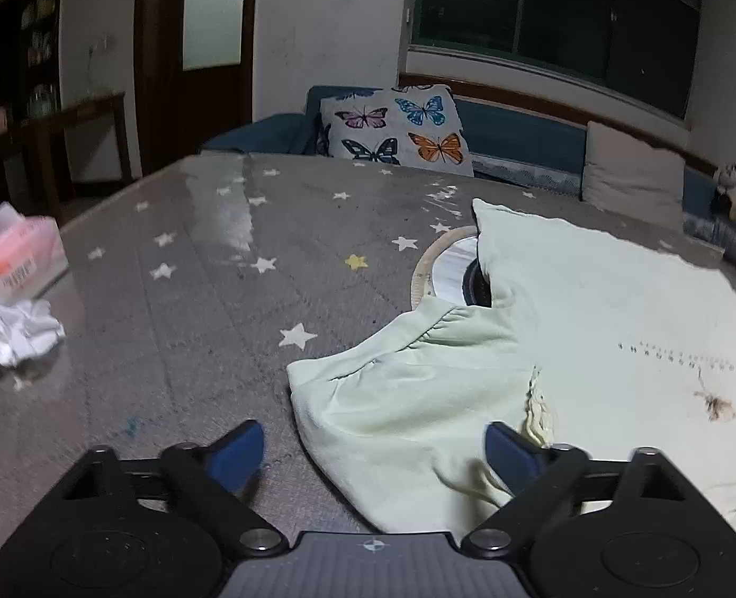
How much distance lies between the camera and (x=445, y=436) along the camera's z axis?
18.0cm

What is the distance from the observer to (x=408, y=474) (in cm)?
16.4

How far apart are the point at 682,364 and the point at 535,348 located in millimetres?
153

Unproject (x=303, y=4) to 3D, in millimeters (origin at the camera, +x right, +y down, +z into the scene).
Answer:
(-346, -1560, 1623)

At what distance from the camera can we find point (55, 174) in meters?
2.22

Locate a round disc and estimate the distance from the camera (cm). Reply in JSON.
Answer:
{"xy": [452, 274], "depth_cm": 33.7}

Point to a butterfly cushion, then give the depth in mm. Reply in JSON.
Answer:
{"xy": [394, 128], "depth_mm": 1551}

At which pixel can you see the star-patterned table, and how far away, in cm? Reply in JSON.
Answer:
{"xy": [204, 287], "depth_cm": 29.3}

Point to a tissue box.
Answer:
[2, 258]

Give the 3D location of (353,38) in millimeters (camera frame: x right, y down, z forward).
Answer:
(-79, -1355, 1714)

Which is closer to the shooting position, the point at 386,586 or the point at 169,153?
the point at 386,586

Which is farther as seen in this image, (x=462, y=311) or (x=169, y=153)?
(x=169, y=153)

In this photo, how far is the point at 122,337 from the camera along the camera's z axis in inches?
9.40

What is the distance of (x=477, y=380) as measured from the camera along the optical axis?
204 mm

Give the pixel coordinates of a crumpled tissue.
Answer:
(13, 330)

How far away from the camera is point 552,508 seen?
2.53 inches

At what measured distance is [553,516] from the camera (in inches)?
2.47

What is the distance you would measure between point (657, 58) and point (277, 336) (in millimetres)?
3201

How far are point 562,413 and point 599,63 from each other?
2.91 meters

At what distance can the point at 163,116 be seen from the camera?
7.292 feet

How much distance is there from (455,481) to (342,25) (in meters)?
2.14

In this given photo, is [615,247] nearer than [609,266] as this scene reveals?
No
